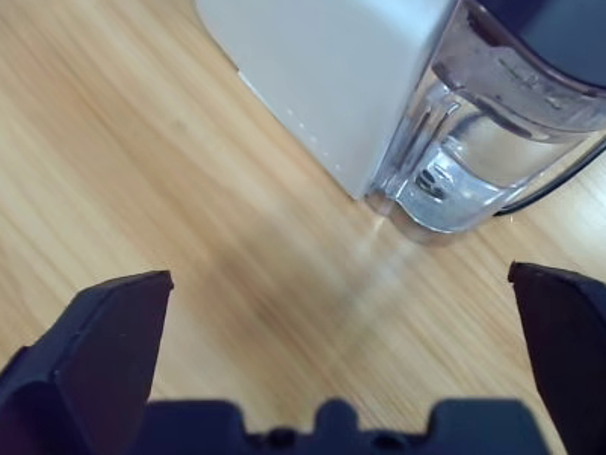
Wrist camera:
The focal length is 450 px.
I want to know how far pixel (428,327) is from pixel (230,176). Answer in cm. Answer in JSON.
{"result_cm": 16.5}
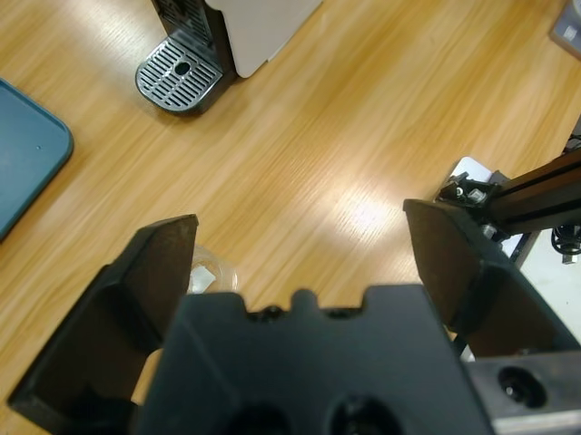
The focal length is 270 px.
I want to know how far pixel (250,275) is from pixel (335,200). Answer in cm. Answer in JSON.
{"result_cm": 13.4}
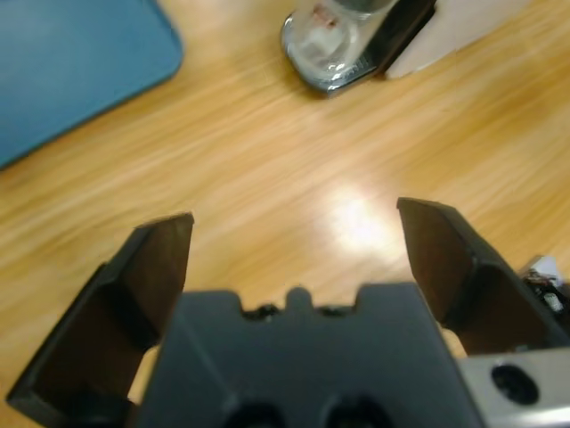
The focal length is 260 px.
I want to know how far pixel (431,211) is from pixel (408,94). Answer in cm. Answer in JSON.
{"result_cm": 27.1}
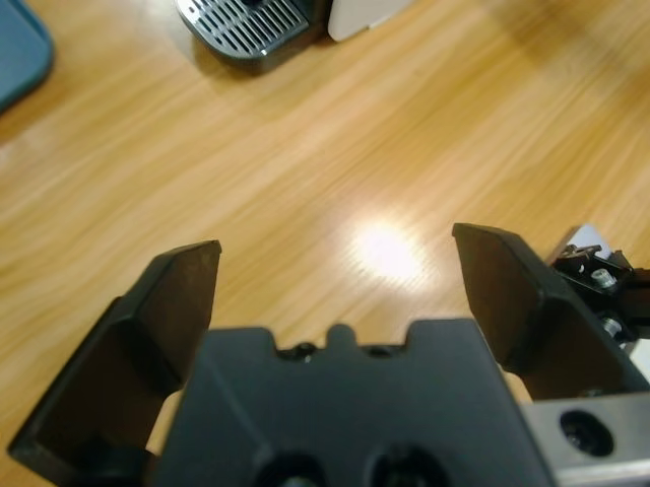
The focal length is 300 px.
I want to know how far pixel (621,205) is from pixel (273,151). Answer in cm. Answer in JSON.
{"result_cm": 36.2}
